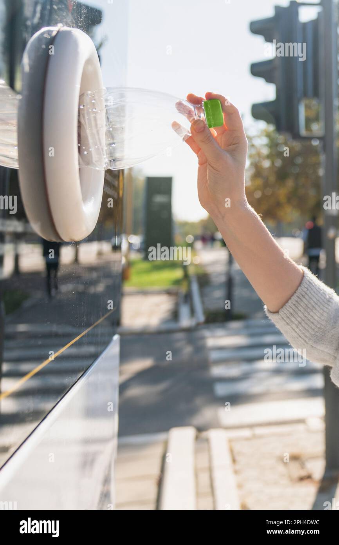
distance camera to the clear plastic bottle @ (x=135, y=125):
81.6 centimeters.
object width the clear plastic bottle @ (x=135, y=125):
8.0 centimeters.
